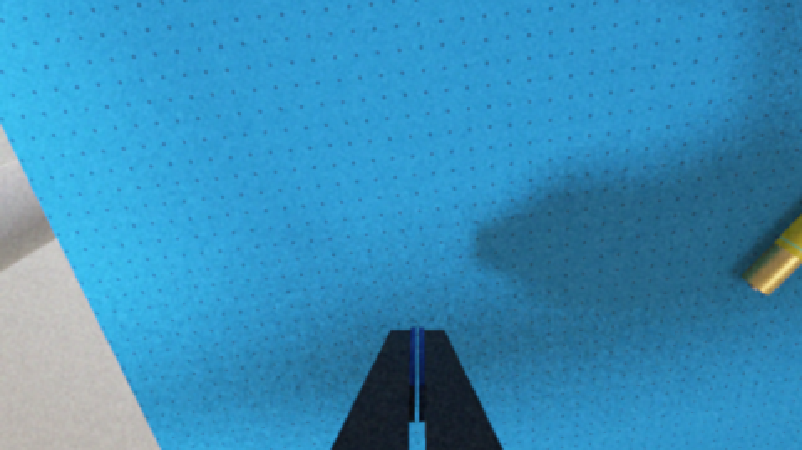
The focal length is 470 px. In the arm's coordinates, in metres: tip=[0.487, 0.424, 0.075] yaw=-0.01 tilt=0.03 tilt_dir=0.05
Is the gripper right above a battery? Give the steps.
Battery: pixel (797, 243)
Going straight down, the gripper lands at: (413, 248)
Error right in the picture ≈ 0.173 m
Error up in the picture ≈ 0.008 m
Picture right, in the arm's axes = (cos(yaw), sin(yaw)) = (cos(-0.01), sin(-0.01)) = (1.000, -0.010)
Picture up, in the arm's axes = (-sin(yaw), cos(yaw)) = (0.010, 1.000)
Move = error right × picture right + error up × picture up = 0.173 × (1.000, -0.010) + 0.008 × (0.010, 1.000) = (0.173, 0.006) m
Goal = tip + move = (0.487, 0.424) + (0.173, 0.006) = (0.660, 0.430) m
Length of the move = √(0.173² + 0.006²) = 0.173 m
Lined up (within 0.02 m)? 0.173 ≥ 0.02, so no
